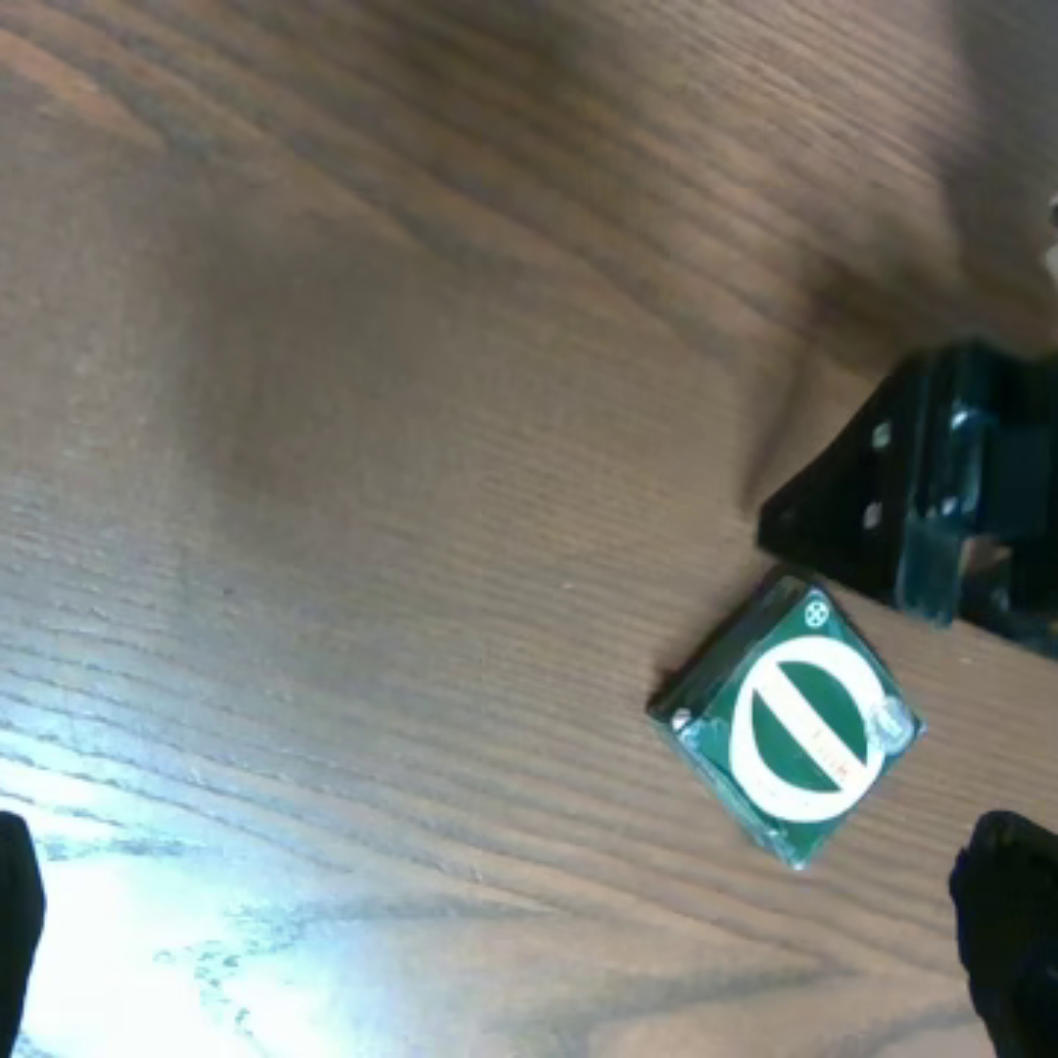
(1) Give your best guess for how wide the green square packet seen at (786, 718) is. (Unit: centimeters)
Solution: 6.7 cm
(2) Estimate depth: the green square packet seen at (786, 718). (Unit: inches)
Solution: 11.4 in
